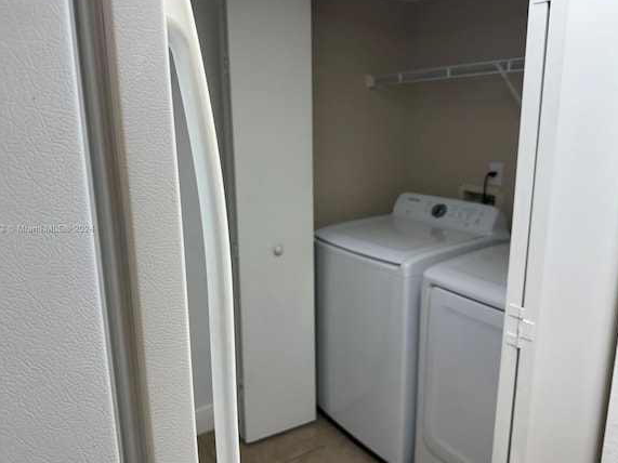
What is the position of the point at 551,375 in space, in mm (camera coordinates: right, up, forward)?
(583, -347, 1217)

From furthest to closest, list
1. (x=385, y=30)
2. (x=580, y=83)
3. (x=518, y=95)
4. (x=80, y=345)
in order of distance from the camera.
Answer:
1. (x=385, y=30)
2. (x=518, y=95)
3. (x=580, y=83)
4. (x=80, y=345)

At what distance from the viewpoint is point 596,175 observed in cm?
106

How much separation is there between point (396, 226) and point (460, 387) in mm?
890

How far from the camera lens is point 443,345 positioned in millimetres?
1875

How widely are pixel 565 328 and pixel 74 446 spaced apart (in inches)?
41.8

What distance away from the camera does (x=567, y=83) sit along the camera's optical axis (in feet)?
3.54

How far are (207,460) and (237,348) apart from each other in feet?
1.64

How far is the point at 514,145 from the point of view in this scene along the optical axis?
90.4 inches

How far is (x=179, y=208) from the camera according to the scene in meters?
0.56

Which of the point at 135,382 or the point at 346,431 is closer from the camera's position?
the point at 135,382

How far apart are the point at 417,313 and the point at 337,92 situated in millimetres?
1210

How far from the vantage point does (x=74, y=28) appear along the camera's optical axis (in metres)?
0.47

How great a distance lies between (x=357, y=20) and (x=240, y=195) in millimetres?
1161

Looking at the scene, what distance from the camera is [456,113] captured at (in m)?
2.56

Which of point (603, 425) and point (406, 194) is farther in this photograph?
point (406, 194)

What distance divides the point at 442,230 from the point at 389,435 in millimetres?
944

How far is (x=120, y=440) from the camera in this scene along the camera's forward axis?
56cm

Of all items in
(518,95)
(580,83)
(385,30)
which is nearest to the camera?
(580,83)

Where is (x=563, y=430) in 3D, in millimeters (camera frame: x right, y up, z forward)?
(609, -475, 1213)

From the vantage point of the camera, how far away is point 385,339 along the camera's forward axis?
209cm

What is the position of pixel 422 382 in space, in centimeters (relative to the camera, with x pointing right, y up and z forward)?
(45, -60, 200)

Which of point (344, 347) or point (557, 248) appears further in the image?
point (344, 347)
